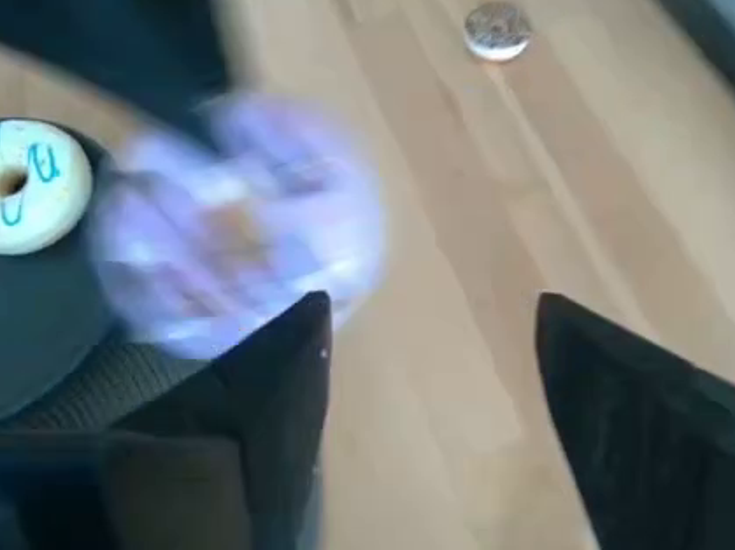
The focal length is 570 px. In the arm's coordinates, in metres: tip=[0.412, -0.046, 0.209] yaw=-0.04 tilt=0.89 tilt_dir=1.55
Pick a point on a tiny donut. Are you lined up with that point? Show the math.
Tiny donut: pixel (14, 186)
Where the gripper would land if it went straight down: (406, 481)
Gap right in the picture ≈ -0.227 m
Gap up in the picture ≈ 0.152 m
Picture right, in the arm's axes = (cos(yaw), sin(yaw)) = (cos(-0.04), sin(-0.04)) = (0.999, -0.040)
Picture up, in the arm's axes = (-sin(yaw), cos(yaw)) = (0.040, 0.999)
Move = gap right · picture right + gap up · picture up = -0.227 · (0.999, -0.040) + 0.152 · (0.040, 0.999) = (-0.221, 0.161) m
New position = tip + move = (0.412, -0.046) + (-0.221, 0.161) = (0.191, 0.115) m
Distance to move = √((-0.221)² + 0.161²) = 0.273 m
Lined up (within 0.02 m)? 0.273 ≥ 0.02, so no
